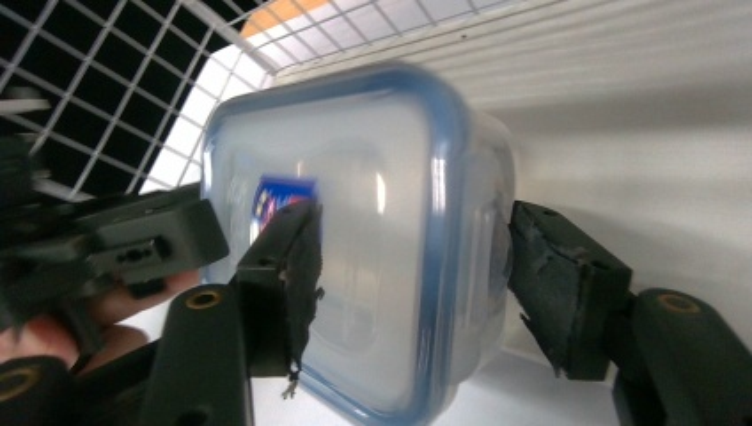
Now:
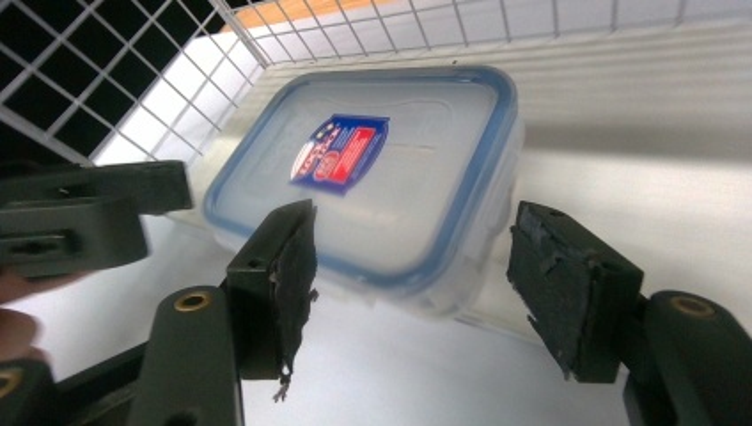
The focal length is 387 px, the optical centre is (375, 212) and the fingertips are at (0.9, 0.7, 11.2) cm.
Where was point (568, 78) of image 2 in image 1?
[602, 34]
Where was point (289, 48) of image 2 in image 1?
[293, 50]
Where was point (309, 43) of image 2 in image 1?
[310, 41]
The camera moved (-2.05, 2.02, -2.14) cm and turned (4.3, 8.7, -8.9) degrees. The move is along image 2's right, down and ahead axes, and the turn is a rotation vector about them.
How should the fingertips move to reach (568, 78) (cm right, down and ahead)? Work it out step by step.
In image 1: (602, 34)
Lens distortion: small
Without the rotation = (602, 34) rotated by (-4.3, -8.7, 8.9) degrees = (544, 109)
Parallax in y = 109 - 78 = 31 px
Pixels from centre = 109 - 212 = -103 px
Depth = (focal length * move down - pixels from centre * move ahead) / parallax = (387 * 2.02 - (-103) * (-2.14)) / 31 = (781.74 - 220.42) / 31 = 561.32 / 31 = 18.1 cm
Right of the camera = (x - centre x) * depth / focal length = (568 - 375) * 18.1 / 387 = 9.0 cm
Down from the camera = (y - centre y) * depth / focal length = (78 - 212) * 18.1 / 387 = -6.3 cm
From the fingertips = (right, down, depth) - fingertips = (9.0, -6.3, 18.1) - (0.9, 0.7, 11.2) = (8.1, -7.0, 6.9) cm
Would closing now pinch that exact spot? no
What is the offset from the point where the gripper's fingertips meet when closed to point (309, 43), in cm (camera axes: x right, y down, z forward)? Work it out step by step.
In image 1: (310, 41)
Lens distortion: small
Without the rotation = (310, 41) rotated by (-4.3, -8.7, 8.9) degrees = (276, 57)
Parallax in x = 276 - 309 = -33 px
Pixels from centre = 276 - 375 = -99 px
Depth = (focal length * move right - pixels from centre * move ahead) / parallax = (387 * (-2.05) - (-99) * (-2.14)) / (-33) = (-793.35 - 211.86) / (-33) = -1005.21 / (-33) = 30.5 cm
Right of the camera = (x - centre x) * depth / focal length = (309 - 375) * 30.5 / 387 = -5.2 cm
Down from the camera = (y - centre y) * depth / focal length = (43 - 212) * 30.5 / 387 = -13.3 cm
From the fingertips = (right, down, depth) - fingertips = (-5.2, -13.3, 30.5) - (0.9, 0.7, 11.2) = (-6.1, -14.0, 19.3) cm
Would closing now pinch that exact spot? no
